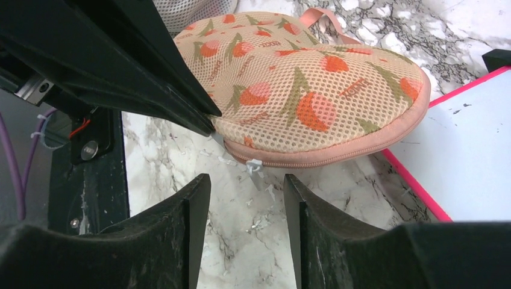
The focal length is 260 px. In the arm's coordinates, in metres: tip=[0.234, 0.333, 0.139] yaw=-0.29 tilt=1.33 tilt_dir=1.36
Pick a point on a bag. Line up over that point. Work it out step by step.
Bag: at (320, 102)
Spot straight below the gripper: (286, 217)
Offset right in the picture ≈ 0.047 m
Offset up in the picture ≈ 0.040 m
Picture right, in the arm's axes = (cos(yaw), sin(yaw)) = (cos(-0.29), sin(-0.29)) = (0.958, -0.286)
Picture up, in the arm's axes = (-sin(yaw), cos(yaw)) = (0.286, 0.958)
Move = offset right * picture right + offset up * picture up = 0.047 * (0.958, -0.286) + 0.040 * (0.286, 0.958) = (0.056, 0.025) m
Goal = tip + move = (0.234, 0.333) + (0.056, 0.025) = (0.290, 0.358) m
Length of the move = sqrt(0.056^2 + 0.025^2) = 0.061 m
Lined up before moving (within 0.02 m)? 0.061 >= 0.02, so no
